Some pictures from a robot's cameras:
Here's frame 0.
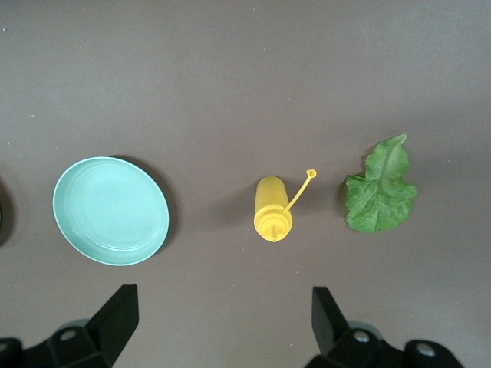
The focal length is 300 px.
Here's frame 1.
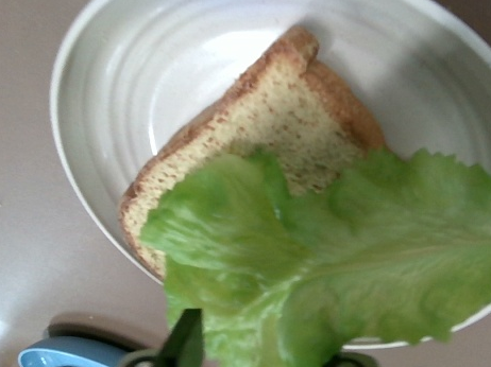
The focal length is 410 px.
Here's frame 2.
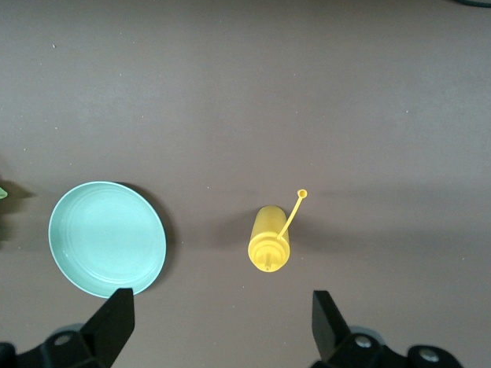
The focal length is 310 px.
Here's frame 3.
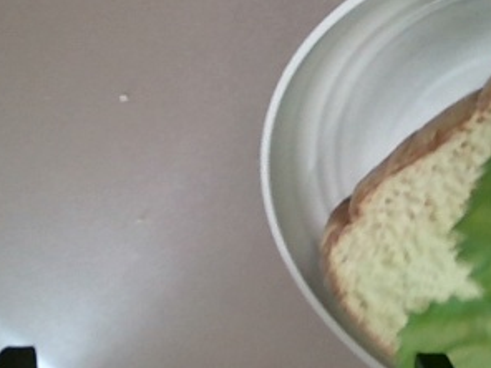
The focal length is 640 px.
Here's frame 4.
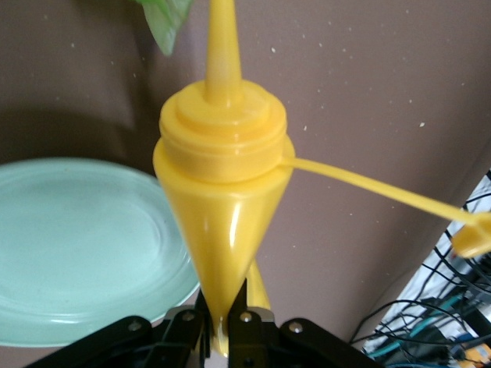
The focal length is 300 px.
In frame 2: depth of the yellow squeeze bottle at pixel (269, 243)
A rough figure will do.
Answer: Depth: 337 millimeters.
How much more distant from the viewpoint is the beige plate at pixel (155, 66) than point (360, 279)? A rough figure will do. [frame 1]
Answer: Approximately 42 millimeters.
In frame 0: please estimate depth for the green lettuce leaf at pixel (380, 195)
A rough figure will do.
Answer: 483 millimeters from the camera.
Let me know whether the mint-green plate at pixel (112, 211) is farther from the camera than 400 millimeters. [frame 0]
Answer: yes
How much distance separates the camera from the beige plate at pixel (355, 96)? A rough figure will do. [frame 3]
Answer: 215 millimeters from the camera.
